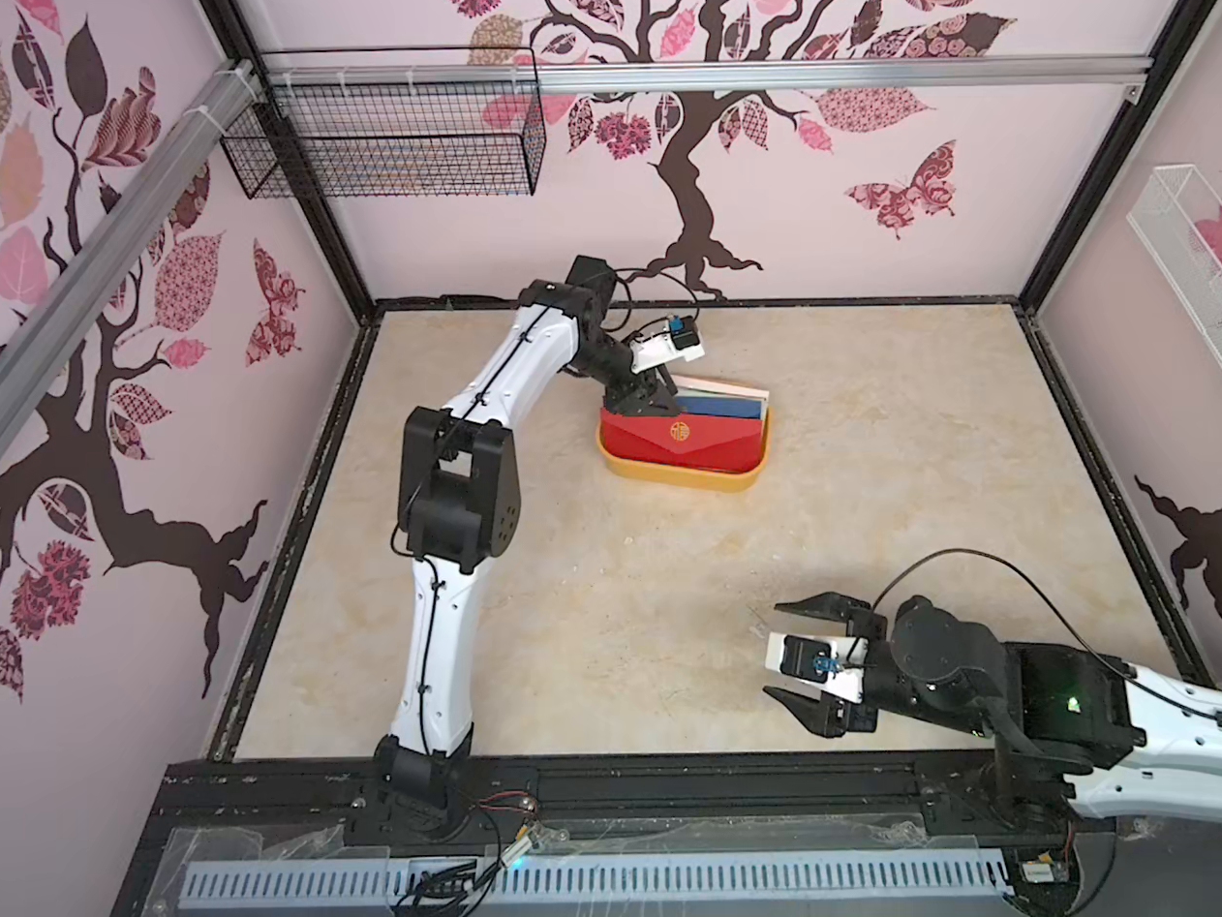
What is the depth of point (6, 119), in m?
0.60
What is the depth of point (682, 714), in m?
0.82
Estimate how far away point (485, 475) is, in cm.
58.7
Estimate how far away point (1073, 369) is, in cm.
116.2
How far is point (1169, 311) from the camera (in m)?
0.87
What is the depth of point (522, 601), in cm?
90.7
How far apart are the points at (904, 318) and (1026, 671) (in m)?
0.74
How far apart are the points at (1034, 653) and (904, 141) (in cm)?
75.5
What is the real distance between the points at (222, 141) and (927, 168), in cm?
96.8
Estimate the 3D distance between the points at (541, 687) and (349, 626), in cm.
26.2
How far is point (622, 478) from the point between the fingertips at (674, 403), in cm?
14.1
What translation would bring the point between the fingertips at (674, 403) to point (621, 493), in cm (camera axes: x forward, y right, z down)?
5.1, -7.5, 13.1
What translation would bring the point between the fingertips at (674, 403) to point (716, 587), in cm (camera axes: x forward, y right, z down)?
-3.5, 5.4, 23.8
